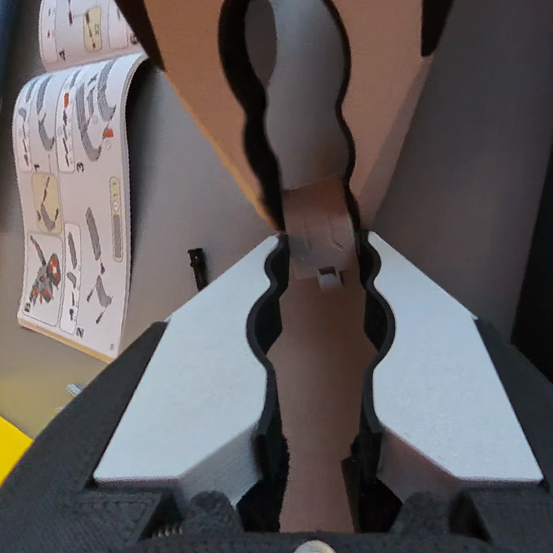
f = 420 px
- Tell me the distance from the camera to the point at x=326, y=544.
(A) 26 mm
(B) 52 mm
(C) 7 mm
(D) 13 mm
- (B) 52 mm
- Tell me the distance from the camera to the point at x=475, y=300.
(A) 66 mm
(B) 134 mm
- (B) 134 mm
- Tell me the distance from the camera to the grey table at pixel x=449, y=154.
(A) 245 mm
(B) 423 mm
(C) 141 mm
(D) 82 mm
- (C) 141 mm
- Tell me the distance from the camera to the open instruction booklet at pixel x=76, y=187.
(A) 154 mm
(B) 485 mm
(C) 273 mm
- (C) 273 mm
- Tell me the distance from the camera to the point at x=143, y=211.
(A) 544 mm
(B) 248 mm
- (B) 248 mm
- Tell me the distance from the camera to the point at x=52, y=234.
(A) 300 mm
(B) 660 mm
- (A) 300 mm
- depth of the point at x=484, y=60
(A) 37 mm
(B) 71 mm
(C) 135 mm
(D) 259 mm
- (C) 135 mm
